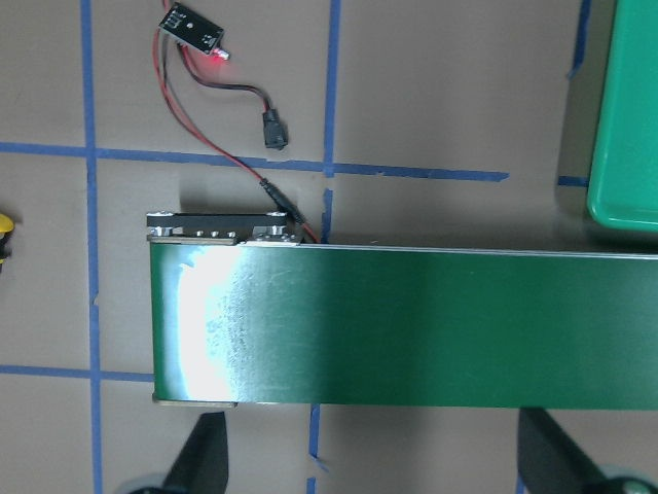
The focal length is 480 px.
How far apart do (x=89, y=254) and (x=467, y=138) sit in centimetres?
40.7

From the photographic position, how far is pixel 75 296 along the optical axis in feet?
1.653

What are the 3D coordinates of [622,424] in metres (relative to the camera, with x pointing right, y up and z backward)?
(0.329, -0.199, -0.537)

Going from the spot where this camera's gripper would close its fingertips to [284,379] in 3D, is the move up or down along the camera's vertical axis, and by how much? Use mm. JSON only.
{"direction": "down", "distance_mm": 63}

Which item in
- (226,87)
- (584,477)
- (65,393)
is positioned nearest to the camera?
(584,477)

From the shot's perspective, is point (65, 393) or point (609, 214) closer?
point (609, 214)

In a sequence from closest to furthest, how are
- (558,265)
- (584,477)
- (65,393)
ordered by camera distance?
(584,477)
(558,265)
(65,393)

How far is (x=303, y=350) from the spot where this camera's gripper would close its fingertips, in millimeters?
283

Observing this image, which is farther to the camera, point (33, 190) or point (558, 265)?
point (33, 190)

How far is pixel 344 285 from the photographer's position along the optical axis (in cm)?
42.9

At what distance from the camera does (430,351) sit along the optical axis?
0.441 m

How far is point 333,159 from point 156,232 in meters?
0.185

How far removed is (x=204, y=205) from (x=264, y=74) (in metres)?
0.144

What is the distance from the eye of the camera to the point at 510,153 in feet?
1.602

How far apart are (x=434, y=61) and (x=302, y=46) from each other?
0.428ft

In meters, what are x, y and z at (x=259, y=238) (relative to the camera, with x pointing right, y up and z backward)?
(-0.067, 0.010, -0.441)

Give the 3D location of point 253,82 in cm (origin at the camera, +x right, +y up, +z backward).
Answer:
(-7.7, 16.4, -47.1)

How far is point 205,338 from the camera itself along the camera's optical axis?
1.426ft

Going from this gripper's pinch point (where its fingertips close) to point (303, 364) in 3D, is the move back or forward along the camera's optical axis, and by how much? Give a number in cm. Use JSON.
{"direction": "forward", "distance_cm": 28.0}

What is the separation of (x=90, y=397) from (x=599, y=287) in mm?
534

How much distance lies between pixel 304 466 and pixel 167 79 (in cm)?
43.9

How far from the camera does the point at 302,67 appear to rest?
470 millimetres

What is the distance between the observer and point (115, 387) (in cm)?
52.1

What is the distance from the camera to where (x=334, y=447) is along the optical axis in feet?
1.760

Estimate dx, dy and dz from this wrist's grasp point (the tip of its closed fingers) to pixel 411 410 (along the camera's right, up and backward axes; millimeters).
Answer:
(77, -122, -370)

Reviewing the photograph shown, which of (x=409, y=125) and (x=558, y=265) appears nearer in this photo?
(x=558, y=265)

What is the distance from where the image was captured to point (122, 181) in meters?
0.485
